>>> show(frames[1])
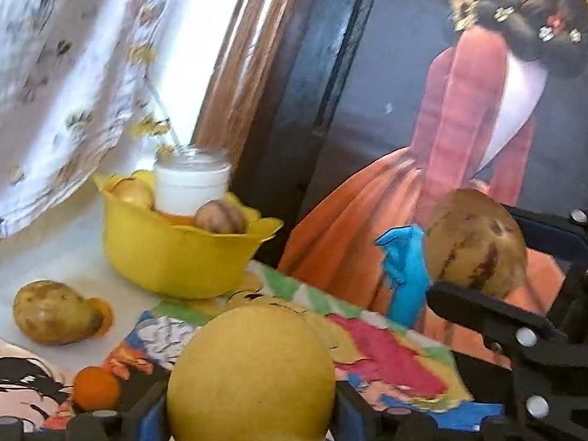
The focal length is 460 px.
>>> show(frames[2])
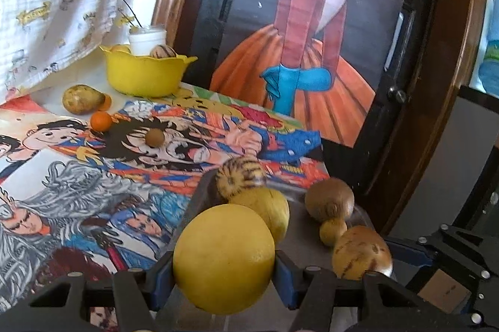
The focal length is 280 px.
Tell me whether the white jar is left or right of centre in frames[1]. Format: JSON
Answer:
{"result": "left"}
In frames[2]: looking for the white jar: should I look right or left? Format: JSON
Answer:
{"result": "left"}
